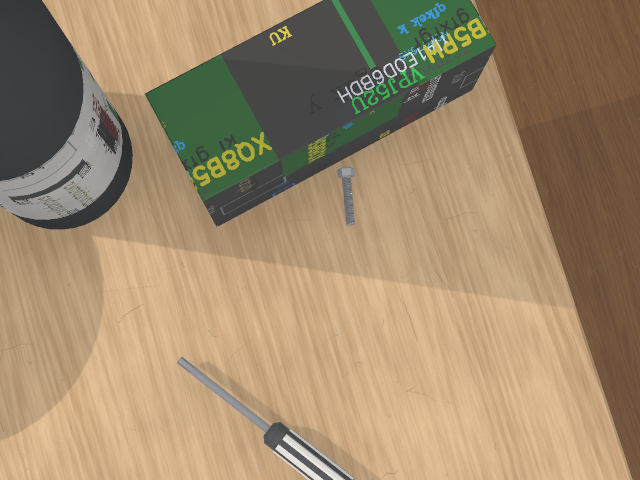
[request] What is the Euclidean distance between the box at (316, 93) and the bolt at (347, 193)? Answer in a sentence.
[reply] I get 9.7cm.
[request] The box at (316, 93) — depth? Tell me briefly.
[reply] 61.0cm from the camera.
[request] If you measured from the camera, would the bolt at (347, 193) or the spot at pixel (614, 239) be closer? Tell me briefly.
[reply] The bolt at (347, 193), by the look of it.
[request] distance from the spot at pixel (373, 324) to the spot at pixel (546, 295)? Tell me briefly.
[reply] Estimated: 10.6cm.
